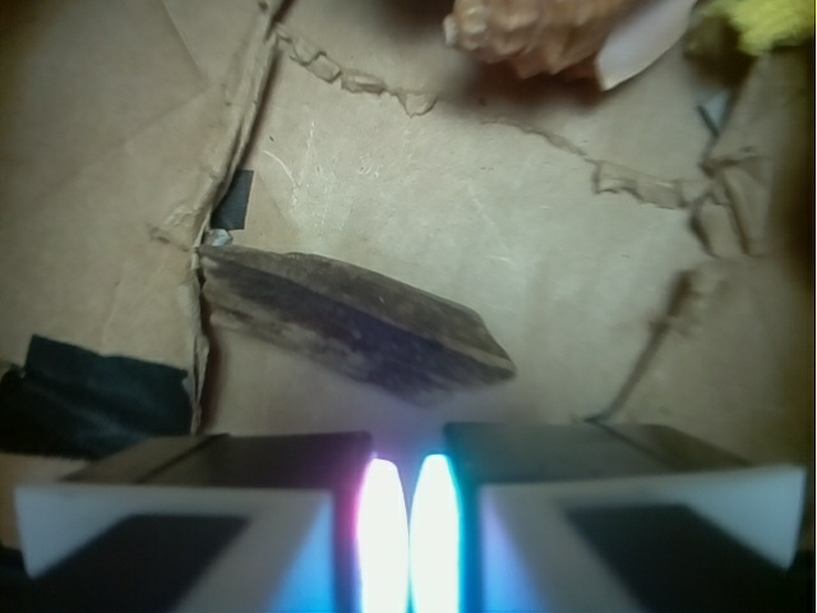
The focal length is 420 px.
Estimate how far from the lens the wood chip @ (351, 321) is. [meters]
0.093 meters
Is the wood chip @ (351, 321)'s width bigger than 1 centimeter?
Yep
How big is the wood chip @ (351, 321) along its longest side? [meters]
0.074 meters
